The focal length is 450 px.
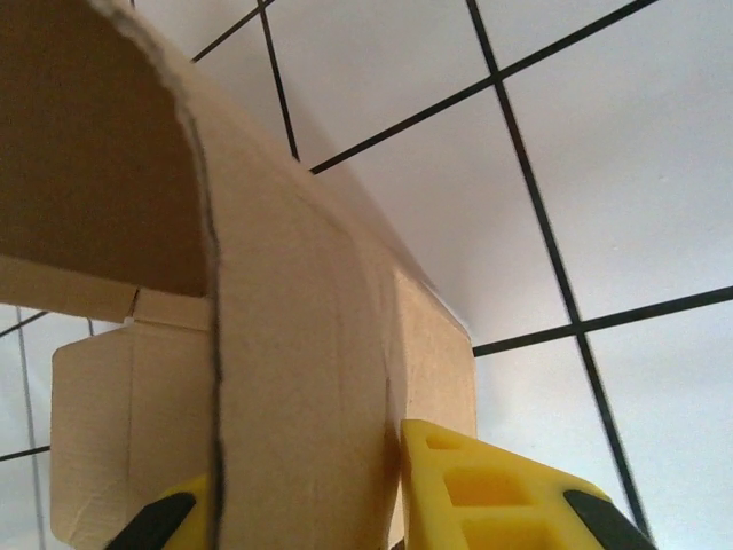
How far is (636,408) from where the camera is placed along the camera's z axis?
0.148 metres

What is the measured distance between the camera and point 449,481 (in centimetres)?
6.8

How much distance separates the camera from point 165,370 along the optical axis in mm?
217

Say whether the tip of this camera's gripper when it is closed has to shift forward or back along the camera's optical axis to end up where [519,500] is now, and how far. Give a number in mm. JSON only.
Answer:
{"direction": "back", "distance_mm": 27}

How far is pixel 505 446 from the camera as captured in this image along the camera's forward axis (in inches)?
6.66

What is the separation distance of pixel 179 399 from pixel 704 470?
0.677 ft

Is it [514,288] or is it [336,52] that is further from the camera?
[336,52]

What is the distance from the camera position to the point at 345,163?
20.9 cm

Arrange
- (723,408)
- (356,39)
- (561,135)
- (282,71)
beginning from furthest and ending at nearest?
(282,71), (356,39), (561,135), (723,408)

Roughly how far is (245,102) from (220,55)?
38mm

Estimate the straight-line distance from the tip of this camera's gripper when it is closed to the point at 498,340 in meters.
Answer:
0.093

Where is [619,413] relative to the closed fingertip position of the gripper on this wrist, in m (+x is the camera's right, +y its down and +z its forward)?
(0.083, 0.010, 0.058)

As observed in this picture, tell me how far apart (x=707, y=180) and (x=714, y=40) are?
44 millimetres

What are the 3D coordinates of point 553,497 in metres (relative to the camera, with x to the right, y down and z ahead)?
(0.025, 0.030, 0.061)

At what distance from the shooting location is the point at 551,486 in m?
0.064

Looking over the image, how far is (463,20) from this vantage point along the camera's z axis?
0.183 meters

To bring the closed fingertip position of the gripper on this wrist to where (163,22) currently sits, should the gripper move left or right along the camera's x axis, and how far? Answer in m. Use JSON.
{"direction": "left", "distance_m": 0.130}

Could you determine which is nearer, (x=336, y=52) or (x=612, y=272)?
(x=612, y=272)

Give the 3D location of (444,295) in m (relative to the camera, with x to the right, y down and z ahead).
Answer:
(0.032, 0.006, 0.183)

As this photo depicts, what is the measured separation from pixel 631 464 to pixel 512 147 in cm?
11.8

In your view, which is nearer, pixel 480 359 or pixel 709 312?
pixel 709 312

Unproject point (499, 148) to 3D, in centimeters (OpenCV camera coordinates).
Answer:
(5.2, -5.1, 17.4)

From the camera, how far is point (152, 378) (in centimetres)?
21.8

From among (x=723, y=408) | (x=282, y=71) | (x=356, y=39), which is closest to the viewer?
(x=723, y=408)

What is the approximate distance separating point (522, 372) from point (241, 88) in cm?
20.3

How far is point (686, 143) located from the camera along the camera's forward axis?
0.144m
